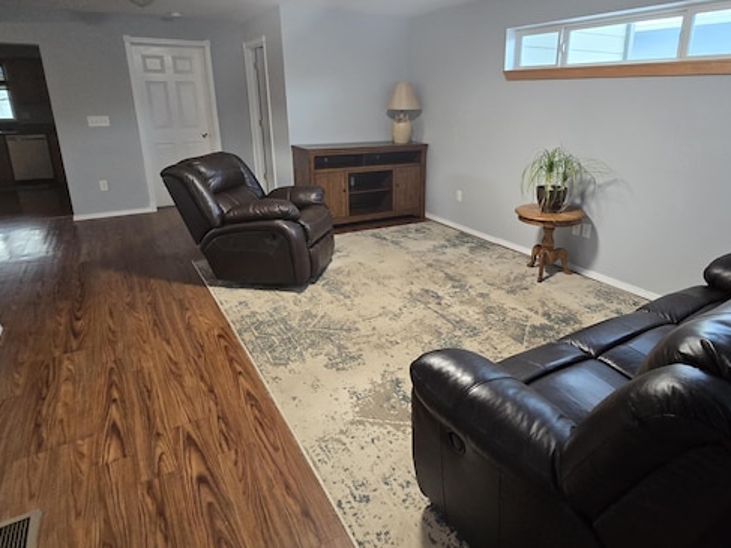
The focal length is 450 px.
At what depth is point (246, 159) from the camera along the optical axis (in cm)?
613

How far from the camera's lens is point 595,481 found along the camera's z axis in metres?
0.86

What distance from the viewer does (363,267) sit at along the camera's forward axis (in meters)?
3.73

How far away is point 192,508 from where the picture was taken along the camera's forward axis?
164 cm

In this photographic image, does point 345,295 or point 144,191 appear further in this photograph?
point 144,191

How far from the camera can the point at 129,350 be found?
2.62 meters

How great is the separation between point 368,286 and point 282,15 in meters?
2.91

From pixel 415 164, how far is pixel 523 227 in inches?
62.3

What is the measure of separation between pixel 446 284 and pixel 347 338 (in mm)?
1039

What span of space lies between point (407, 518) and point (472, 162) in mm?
3600

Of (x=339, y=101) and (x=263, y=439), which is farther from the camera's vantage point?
(x=339, y=101)

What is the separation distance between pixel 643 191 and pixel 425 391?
2588 millimetres

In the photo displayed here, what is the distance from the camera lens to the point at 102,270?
381cm

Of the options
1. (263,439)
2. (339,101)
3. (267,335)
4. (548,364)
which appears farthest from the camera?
(339,101)

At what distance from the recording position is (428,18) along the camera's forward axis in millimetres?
4607

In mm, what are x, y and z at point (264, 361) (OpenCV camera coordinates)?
(-522, 452, 2468)

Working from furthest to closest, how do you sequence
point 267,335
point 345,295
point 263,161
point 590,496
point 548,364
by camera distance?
point 263,161
point 345,295
point 267,335
point 548,364
point 590,496

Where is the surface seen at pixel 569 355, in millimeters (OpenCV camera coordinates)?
(754, 295, 1620)

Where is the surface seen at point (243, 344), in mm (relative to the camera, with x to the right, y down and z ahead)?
(-676, 389, 2636)

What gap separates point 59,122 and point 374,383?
486cm

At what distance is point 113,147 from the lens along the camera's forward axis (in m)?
5.32

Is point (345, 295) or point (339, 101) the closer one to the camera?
point (345, 295)

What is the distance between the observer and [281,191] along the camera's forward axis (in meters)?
3.98
